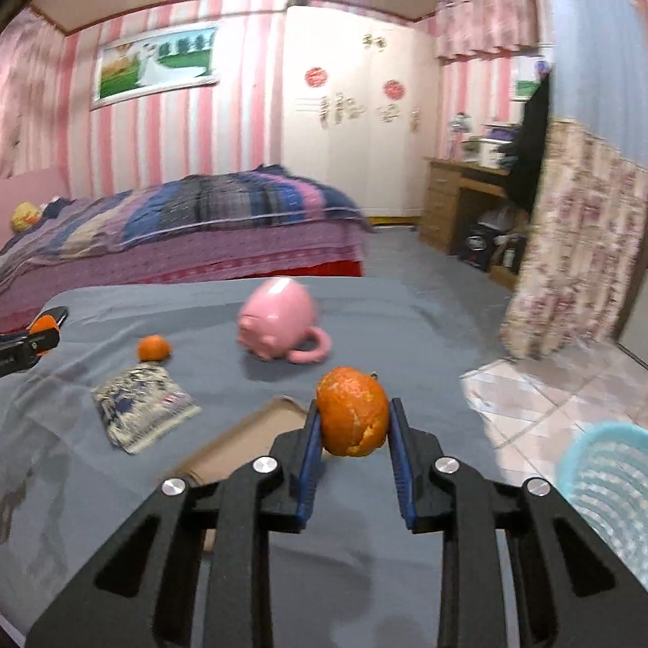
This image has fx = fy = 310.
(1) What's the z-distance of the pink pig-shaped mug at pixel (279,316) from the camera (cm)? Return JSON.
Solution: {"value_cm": 31.1}
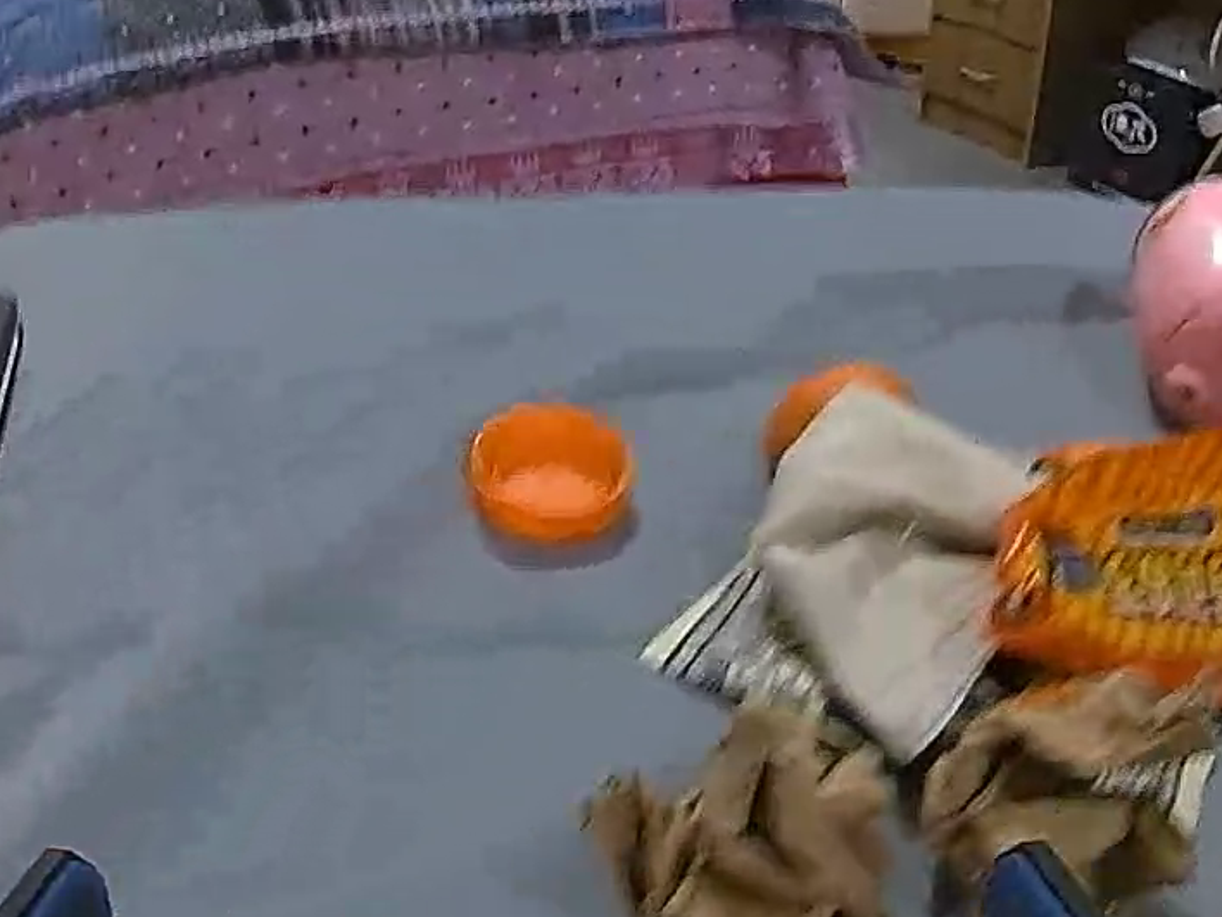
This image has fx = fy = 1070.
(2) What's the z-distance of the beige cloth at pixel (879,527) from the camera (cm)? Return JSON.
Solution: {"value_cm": 22.5}
